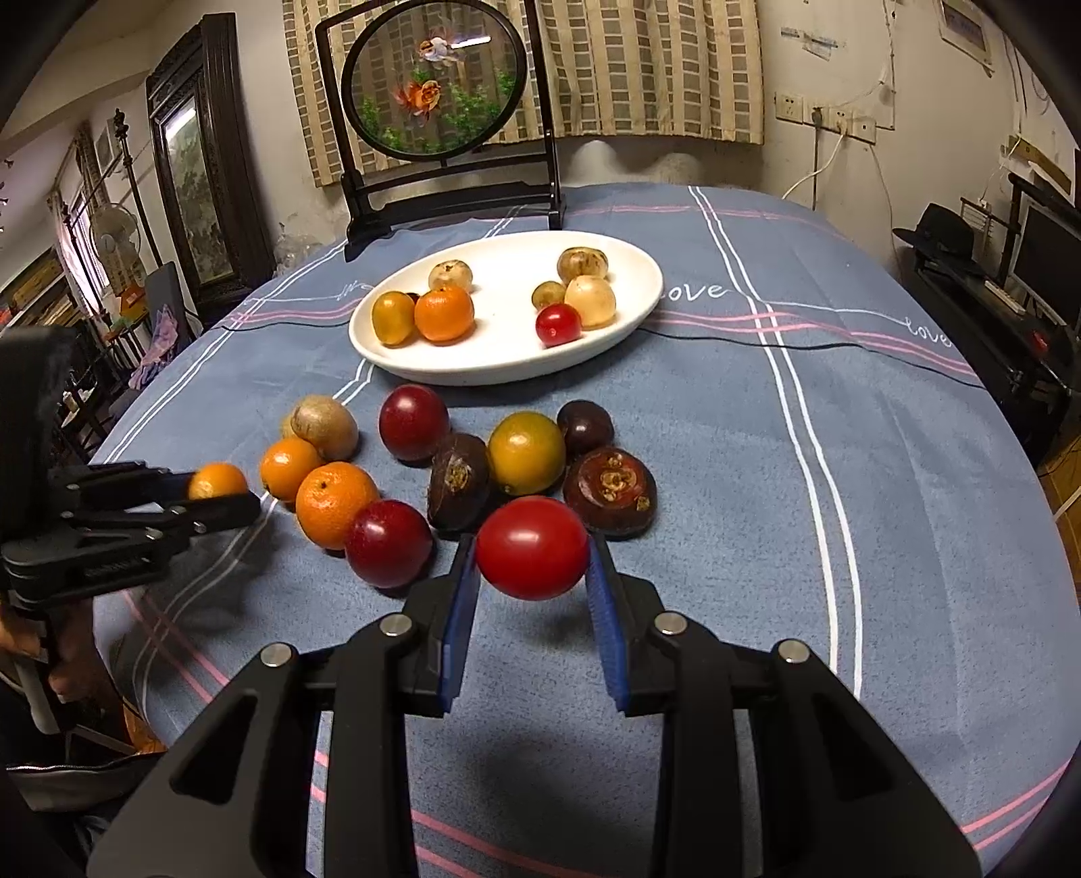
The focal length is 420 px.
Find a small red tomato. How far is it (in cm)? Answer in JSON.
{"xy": [557, 324], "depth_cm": 26.5}
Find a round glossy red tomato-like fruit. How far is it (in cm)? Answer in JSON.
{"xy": [531, 544], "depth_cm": 10.6}
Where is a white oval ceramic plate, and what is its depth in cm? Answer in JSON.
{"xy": [515, 342], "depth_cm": 29.7}
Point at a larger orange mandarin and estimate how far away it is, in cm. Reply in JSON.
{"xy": [336, 492], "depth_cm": 17.8}
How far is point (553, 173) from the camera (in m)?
0.523
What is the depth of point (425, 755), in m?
0.112
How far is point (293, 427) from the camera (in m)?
0.215
